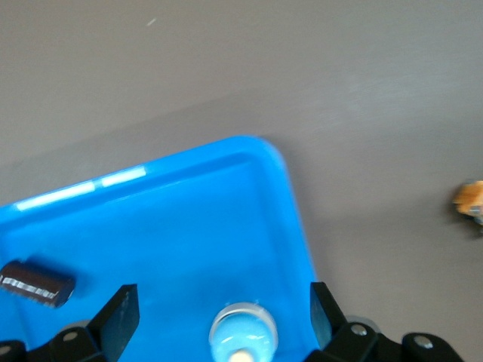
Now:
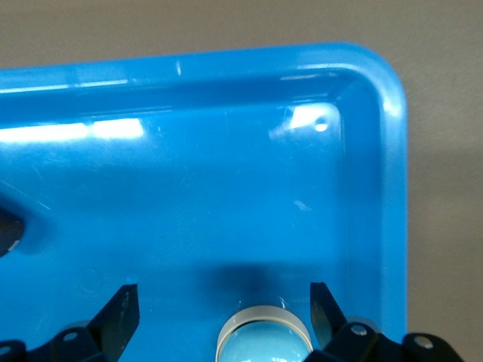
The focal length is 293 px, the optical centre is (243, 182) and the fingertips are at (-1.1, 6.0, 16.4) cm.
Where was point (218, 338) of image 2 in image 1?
[211, 330]
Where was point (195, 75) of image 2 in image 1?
[163, 169]
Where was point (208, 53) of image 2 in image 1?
[167, 157]
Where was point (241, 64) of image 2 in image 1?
[185, 159]
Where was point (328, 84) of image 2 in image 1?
[240, 156]
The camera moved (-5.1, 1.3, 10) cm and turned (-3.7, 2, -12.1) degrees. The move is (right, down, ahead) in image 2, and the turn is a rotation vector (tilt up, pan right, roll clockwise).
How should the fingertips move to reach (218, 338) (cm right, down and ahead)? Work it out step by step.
In image 1: (211, 330)
Lens distortion: small
Corrected for the turn = (211, 330) rotated by (3.7, -2, 12.1) degrees = (174, 297)
Parallax in x = 174 - 218 = -44 px
Pixels from centre = 174 - 243 = -69 px
Depth = (focal length * move right - pixels from centre * move ahead) / parallax = (293 * (-5.1) - (-69) * 10) / (-44) = (-1494.3 - (-690)) / (-44) = -804.3 / (-44) = 18.3 cm
Right of the camera = (x - centre x) * depth / focal length = (218 - 243) * 18.3 / 293 = -1.6 cm
Down from the camera = (y - centre y) * depth / focal length = (338 - 182) * 18.3 / 293 = 9.7 cm
From the fingertips = (right, down, depth) - fingertips = (-1.6, 9.7, 18.3) - (-1.1, 6.0, 16.4) = (-0.5, 3.7, 1.9) cm
Between the fingers? no
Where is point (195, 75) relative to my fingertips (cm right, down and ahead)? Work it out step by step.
In image 1: (163, 169)
Lens distortion: small
Corrected for the turn = (163, 169) rotated by (3.7, -2, 12.1) degrees = (158, 132)
Parallax in y = 132 - 75 = 57 px
Pixels from centre = 132 - 182 = -50 px
Depth = (focal length * move down - pixels from centre * move ahead) / parallax = (293 * 1.3 - (-50) * 10) / 57 = (380.9 - (-500)) / 57 = 880.9 / 57 = 15.5 cm
Right of the camera = (x - centre x) * depth / focal length = (195 - 243) * 15.5 / 293 = -2.5 cm
Down from the camera = (y - centre y) * depth / focal length = (75 - 182) * 15.5 / 293 = -5.7 cm
From the fingertips = (right, down, depth) - fingertips = (-2.5, -5.7, 15.5) - (-1.1, 6.0, 16.4) = (-1.4, -11.7, -0.9) cm
Between the fingers? no
